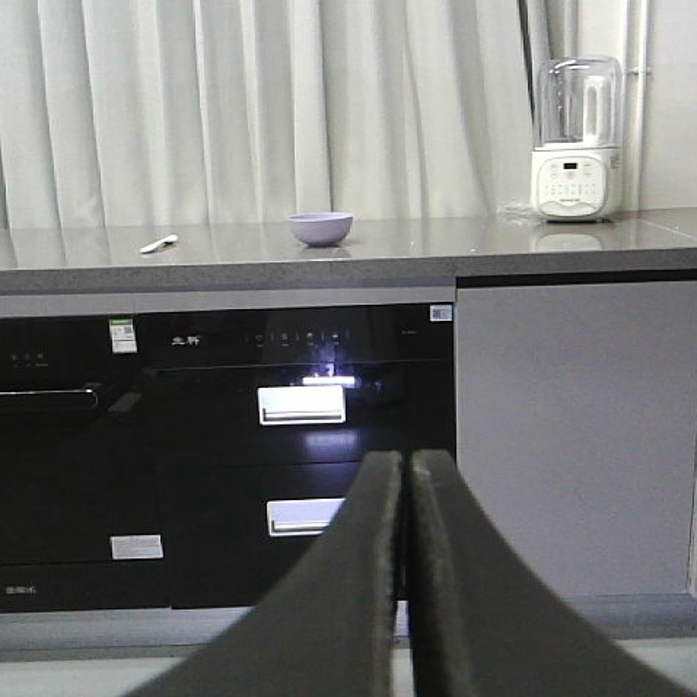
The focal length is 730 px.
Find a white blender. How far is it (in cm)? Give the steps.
Pixel: (579, 102)
Opposite edges: (575, 219), (578, 57)
Apparent span = √((578 - 575)² + (219 - 57)²) = 162 px
True span ≈ 37.0 cm
Distance = focal length · true span / apparent span = 730 · 37.0 / 162 = 166.7 cm
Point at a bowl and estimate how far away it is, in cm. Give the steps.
Pixel: (314, 229)
Opposite edges: (292, 230), (349, 227)
Apparent span = √((349 - 292)² + (230 - 227)²) = 57 px
True span ≈ 11.0 cm
Distance = focal length · true span / apparent span = 730 · 11.0 / 57 = 140.9 cm
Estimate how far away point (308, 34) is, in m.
1.782
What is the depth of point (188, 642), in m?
1.528
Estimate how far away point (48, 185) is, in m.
1.906
